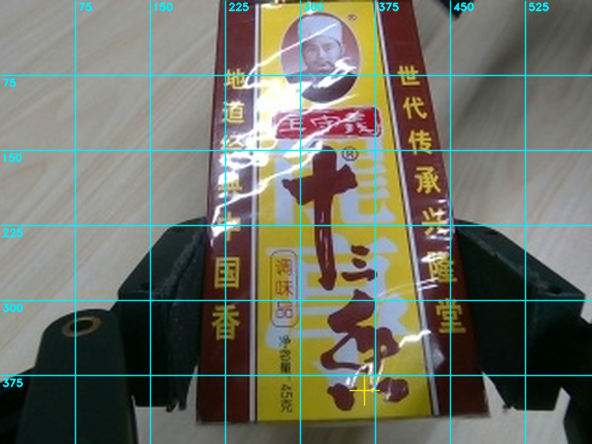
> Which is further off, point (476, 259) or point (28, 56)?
Point (28, 56), by depth.
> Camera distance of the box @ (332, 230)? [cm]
It's roughly 8.2 cm from the lens.
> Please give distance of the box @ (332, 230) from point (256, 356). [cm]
My estimate is 2.8 cm.
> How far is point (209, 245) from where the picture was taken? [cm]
About 8.1 cm.
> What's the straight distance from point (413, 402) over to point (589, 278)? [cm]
Around 10.8 cm, point to point.
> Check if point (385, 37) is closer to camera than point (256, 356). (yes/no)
no
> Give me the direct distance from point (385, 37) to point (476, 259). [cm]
It's about 5.9 cm.
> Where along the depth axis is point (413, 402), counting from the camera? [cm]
7.2 cm from the camera.
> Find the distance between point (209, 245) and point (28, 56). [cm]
I get 18.3 cm.
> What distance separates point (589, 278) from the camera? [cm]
Around 14.1 cm.
